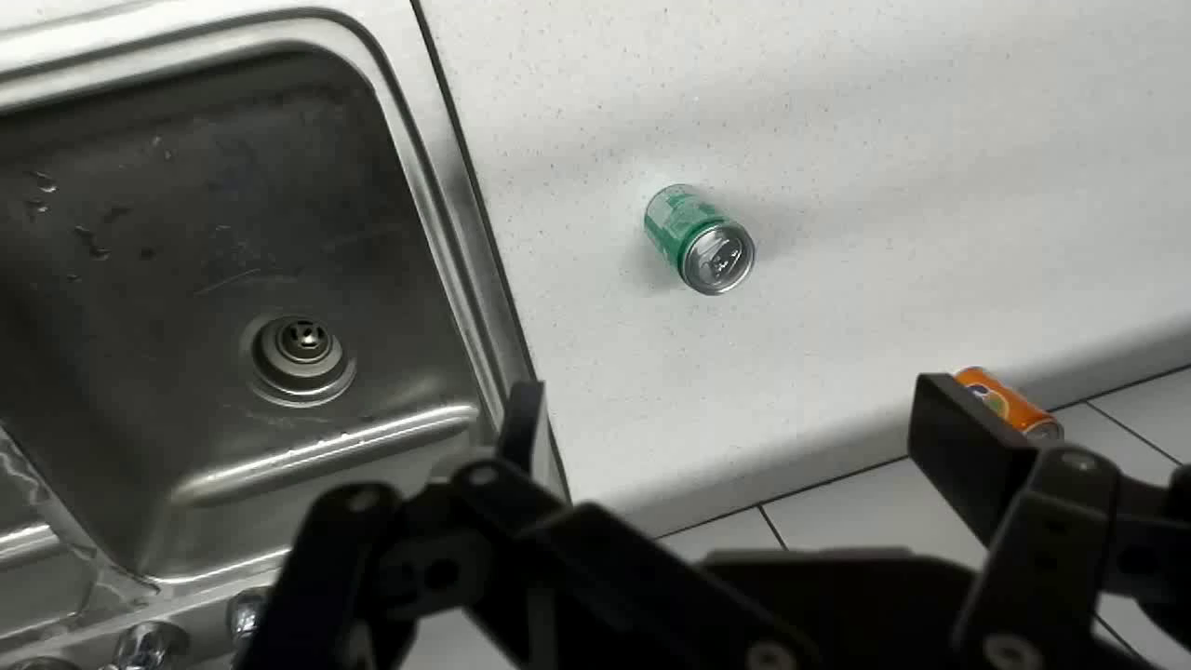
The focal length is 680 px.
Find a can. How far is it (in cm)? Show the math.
Position in the image: (701, 238)
Opposite edges: (671, 265), (723, 213)
Span in the image = √((723 − 671)² + (265 − 213)²) = 74 px
Physical span ≈ 5.2 cm
Depth = focal length × physical span ÷ span in the image = 680 × 5.2 ÷ 74 = 47.8 cm
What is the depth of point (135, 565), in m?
0.632
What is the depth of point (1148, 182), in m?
0.662
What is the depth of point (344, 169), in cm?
61.6
